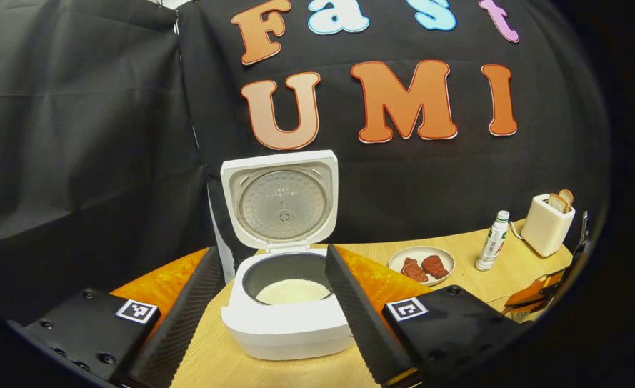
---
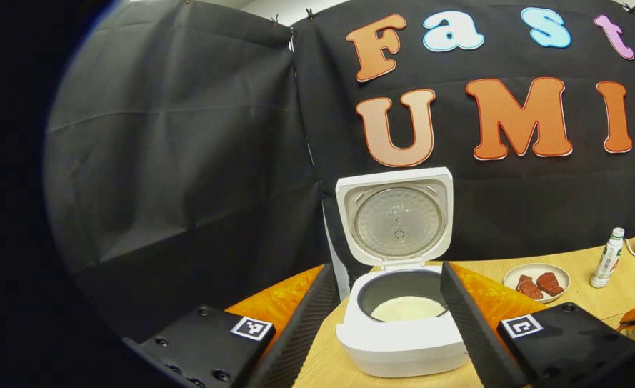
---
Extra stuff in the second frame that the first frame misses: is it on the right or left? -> left
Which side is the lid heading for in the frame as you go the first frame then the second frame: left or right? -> right
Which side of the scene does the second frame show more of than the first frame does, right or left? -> left
